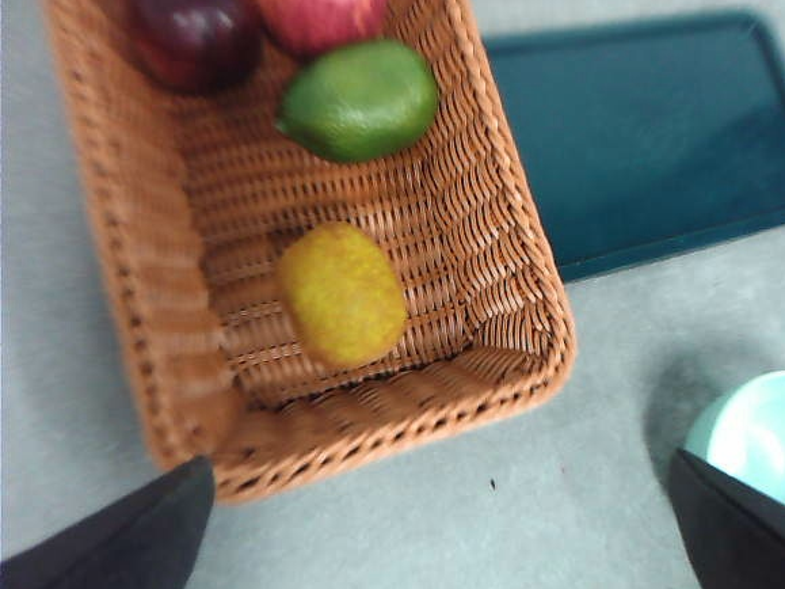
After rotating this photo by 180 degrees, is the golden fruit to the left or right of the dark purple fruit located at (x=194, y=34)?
left
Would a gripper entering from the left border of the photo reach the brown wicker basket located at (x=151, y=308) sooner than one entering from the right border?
yes
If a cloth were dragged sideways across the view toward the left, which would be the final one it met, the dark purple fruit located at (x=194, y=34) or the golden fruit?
the dark purple fruit
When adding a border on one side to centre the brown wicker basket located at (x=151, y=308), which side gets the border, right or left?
left
